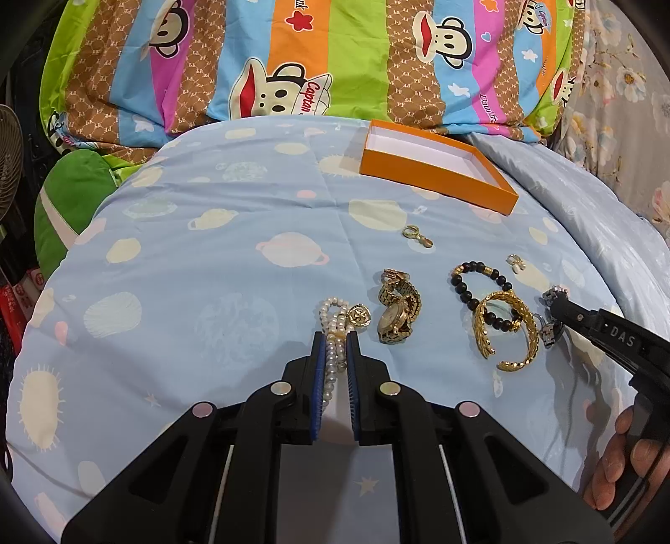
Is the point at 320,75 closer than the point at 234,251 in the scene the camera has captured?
No

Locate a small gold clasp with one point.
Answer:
(416,236)

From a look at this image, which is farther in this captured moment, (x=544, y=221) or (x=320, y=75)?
(x=320, y=75)

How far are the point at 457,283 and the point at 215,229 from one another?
195 mm

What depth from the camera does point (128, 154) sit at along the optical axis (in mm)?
374

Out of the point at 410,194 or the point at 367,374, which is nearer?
the point at 367,374

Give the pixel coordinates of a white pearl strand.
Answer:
[332, 311]

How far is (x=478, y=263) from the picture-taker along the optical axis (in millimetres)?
192

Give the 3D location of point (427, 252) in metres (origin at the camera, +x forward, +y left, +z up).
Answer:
(0.202, -0.076, 0.016)

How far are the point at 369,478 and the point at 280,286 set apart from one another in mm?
123

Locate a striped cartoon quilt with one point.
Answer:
(292, 62)

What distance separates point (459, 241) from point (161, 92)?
673 millimetres

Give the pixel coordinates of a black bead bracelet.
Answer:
(464, 288)

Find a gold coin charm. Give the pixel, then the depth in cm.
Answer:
(359, 314), 15.0 cm

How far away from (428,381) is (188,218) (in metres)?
0.224

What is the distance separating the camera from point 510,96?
538 mm

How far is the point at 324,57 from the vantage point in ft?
1.386

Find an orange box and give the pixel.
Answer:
(436,178)

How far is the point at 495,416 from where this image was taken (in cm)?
11.1

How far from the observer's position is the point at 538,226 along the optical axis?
27.9 centimetres

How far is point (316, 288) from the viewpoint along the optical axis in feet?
0.537

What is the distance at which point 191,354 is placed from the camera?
0.121 m

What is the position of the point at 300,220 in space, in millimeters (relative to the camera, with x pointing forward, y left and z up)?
(211, 29, 43)
